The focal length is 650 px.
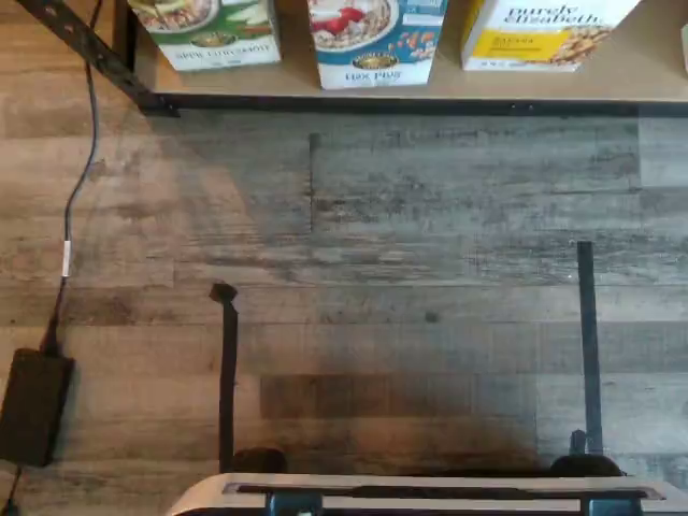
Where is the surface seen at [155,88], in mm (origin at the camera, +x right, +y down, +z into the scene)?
(-234, -214, 772)

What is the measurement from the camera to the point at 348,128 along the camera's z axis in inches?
33.26

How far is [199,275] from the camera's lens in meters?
0.84

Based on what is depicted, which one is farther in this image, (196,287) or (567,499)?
(196,287)

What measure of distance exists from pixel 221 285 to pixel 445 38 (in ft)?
1.35

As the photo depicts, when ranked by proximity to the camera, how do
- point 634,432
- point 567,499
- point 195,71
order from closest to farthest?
point 567,499, point 195,71, point 634,432

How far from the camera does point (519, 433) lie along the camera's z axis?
0.82 meters

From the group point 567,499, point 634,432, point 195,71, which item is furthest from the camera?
point 634,432

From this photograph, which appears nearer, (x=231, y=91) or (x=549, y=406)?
(x=231, y=91)

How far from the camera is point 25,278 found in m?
0.85

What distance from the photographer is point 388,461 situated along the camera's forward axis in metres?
0.82

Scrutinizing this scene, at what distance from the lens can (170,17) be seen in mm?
634

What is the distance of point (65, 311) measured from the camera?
84.6 cm

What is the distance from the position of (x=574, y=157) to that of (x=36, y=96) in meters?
0.71

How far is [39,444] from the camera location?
82.0 centimetres

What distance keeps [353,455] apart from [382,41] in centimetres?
49.6

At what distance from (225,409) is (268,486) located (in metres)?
0.30

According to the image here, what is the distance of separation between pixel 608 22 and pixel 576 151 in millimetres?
232

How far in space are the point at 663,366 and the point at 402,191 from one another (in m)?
0.40

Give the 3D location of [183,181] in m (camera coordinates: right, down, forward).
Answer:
(-0.222, -0.115, 0.847)

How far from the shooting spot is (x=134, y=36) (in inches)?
30.19

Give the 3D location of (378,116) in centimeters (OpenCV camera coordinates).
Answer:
(3.4, -19.9, 84.5)
